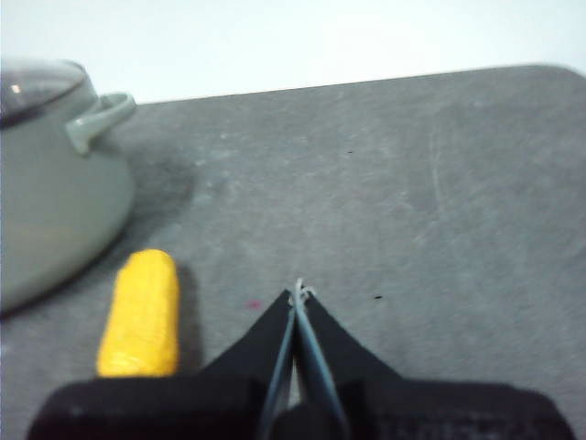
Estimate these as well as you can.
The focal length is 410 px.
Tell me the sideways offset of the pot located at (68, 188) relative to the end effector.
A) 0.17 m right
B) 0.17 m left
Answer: B
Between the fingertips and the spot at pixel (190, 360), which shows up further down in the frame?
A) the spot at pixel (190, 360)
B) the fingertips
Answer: A
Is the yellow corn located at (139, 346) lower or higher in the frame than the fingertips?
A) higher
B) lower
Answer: B
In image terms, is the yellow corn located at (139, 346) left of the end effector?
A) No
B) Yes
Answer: B
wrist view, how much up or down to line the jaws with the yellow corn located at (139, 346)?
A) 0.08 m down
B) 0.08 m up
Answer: A
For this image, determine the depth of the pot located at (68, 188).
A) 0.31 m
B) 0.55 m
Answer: A
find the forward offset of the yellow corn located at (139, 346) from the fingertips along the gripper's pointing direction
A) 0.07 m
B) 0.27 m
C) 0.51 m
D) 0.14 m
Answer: A
